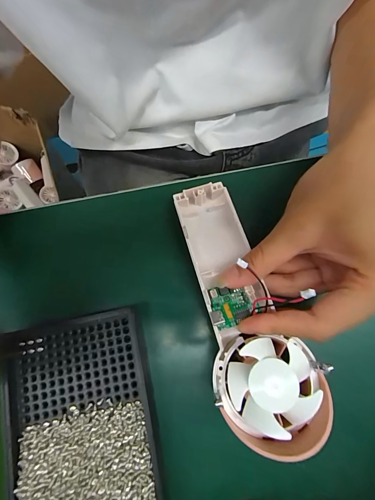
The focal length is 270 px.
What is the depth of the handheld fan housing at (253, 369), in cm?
17.8
